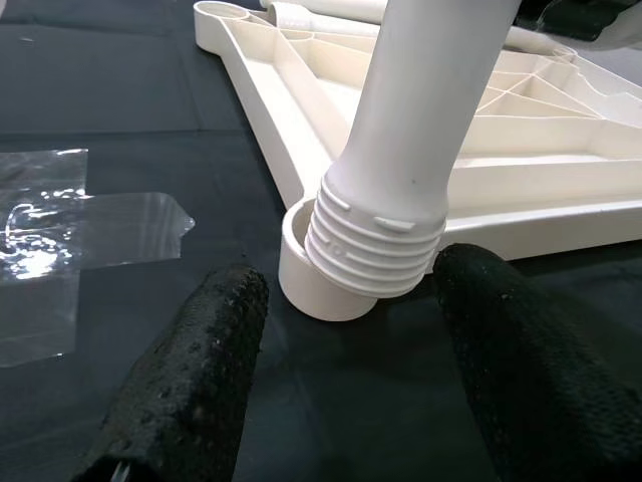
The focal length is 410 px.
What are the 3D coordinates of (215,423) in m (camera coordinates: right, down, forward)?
(-0.017, 0.027, 0.060)

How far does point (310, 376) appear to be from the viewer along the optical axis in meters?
0.16

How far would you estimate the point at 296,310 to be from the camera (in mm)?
179

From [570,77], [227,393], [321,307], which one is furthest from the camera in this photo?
[570,77]

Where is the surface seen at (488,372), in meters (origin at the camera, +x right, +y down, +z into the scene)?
(0.030, 0.024, 0.075)

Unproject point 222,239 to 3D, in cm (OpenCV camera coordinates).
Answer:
(-5.1, -0.1, 19.8)

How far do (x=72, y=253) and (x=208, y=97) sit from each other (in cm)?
16.9

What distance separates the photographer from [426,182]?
0.425 feet

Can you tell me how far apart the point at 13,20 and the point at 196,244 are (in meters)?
0.29

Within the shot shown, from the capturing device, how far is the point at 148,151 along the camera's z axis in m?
0.24

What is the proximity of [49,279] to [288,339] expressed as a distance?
99 mm

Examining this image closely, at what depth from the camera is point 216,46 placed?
352 millimetres

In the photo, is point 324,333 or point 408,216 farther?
point 324,333

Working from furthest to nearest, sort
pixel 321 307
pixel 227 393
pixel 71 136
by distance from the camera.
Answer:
pixel 71 136, pixel 321 307, pixel 227 393

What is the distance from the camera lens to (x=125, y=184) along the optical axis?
21.3cm

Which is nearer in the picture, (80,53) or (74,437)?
(74,437)

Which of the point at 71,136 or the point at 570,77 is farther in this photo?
the point at 570,77

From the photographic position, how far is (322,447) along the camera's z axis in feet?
0.46

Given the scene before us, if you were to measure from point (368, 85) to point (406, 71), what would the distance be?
0.01 metres

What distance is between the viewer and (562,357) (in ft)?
0.20

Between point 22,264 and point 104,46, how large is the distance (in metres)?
0.24

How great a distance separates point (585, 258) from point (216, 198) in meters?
0.22

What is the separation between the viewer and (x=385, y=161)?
0.13 m
